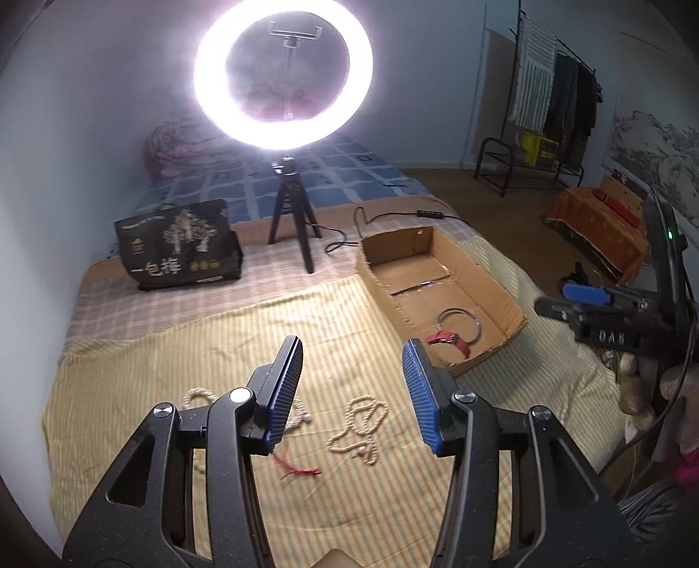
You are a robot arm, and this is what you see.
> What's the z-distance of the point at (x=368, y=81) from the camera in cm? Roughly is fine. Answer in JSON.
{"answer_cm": 34}
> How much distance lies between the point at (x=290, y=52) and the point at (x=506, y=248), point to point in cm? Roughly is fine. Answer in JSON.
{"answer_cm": 128}
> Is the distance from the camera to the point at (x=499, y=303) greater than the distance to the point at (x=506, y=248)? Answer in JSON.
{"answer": false}
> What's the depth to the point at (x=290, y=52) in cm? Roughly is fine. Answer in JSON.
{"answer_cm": 28}
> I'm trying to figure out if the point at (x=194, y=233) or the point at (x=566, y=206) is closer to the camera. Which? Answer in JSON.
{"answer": "point at (x=194, y=233)"}
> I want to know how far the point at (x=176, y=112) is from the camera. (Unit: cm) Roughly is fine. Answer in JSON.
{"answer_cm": 75}
